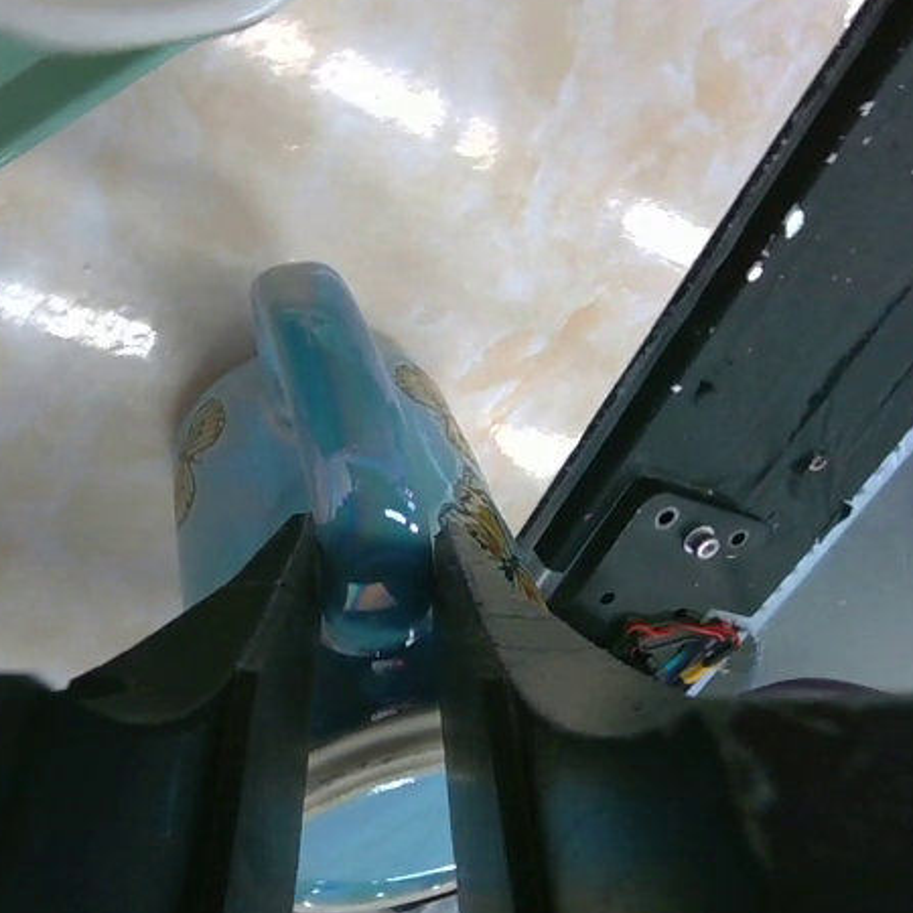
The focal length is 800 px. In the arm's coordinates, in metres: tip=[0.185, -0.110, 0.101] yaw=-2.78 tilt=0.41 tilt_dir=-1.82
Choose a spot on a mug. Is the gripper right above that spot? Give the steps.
Mug: at (333, 429)
Where the gripper would land: (374, 543)
Offset right in the image ~ -0.007 m
Offset up in the image ~ 0.025 m
Image right, in the arm's axes = (cos(yaw), sin(yaw)) = (cos(-2.78), sin(-2.78)) = (-0.935, -0.354)
Image up, in the arm's axes = (-sin(yaw), cos(yaw)) = (0.354, -0.935)
Move = offset right * image right + offset up * image up = -0.007 * (-0.935, -0.354) + 0.025 * (0.354, -0.935) = (0.015, -0.021) m
Goal = tip + move = (0.185, -0.110) + (0.015, -0.021) = (0.200, -0.131) m
Distance to move = sqrt(0.015**2 + (-0.021)**2) = 0.026 m
Lined up (within 0.02 m)? 0.026 >= 0.02, so no
